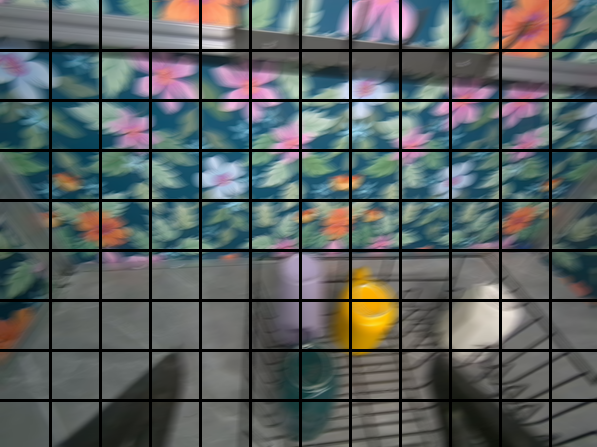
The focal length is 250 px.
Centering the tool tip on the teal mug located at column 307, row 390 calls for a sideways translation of 0.2 in right.
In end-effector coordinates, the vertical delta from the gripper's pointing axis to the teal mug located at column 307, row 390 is 6.9 in down.
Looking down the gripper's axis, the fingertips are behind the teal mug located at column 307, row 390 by 4.0 in.
